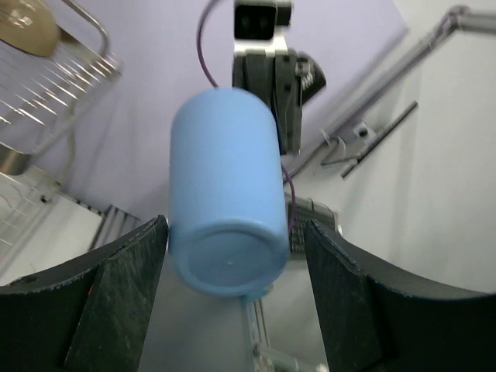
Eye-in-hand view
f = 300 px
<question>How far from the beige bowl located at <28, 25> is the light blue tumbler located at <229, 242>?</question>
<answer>Looks like 48.5 cm.</answer>
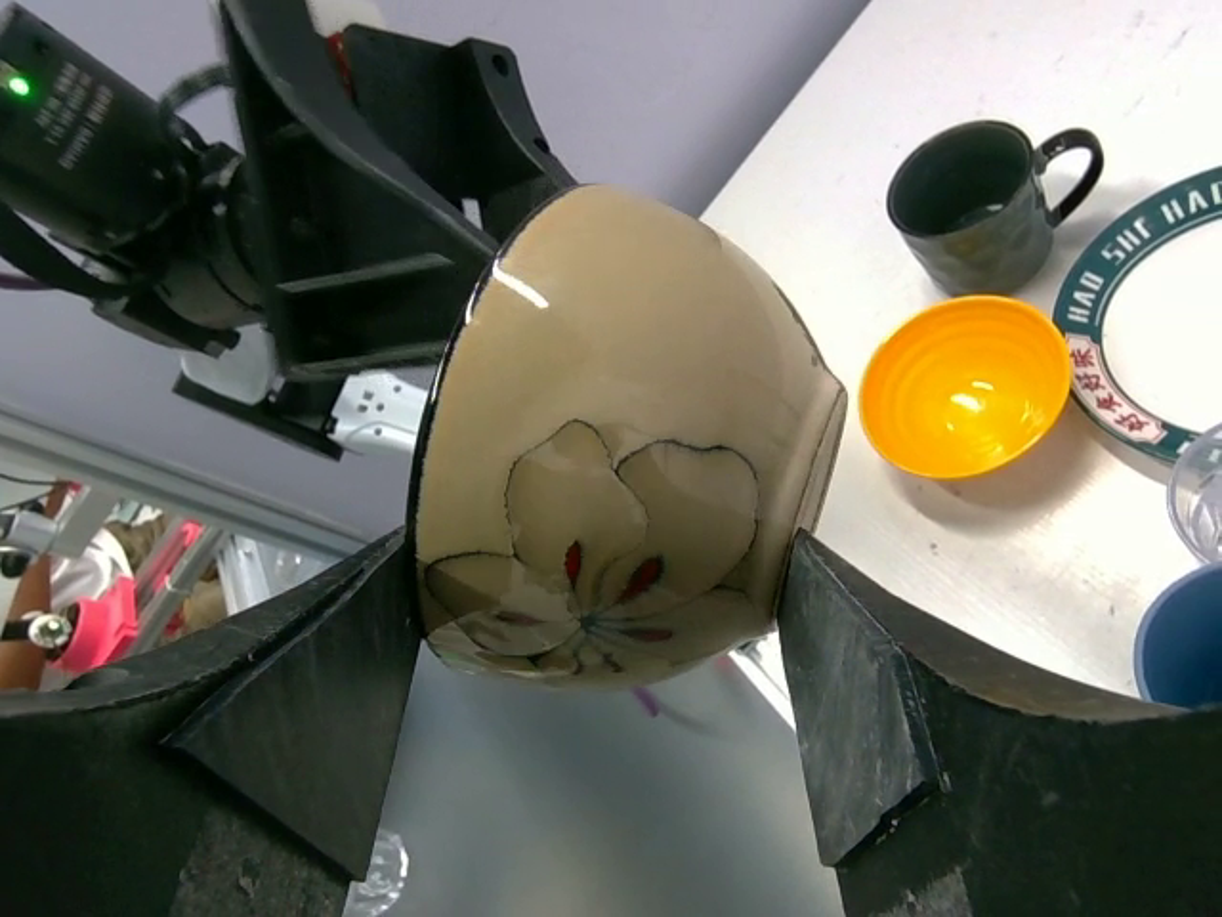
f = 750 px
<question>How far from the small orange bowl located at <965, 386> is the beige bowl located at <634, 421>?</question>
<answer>Looks like 43.8 cm.</answer>
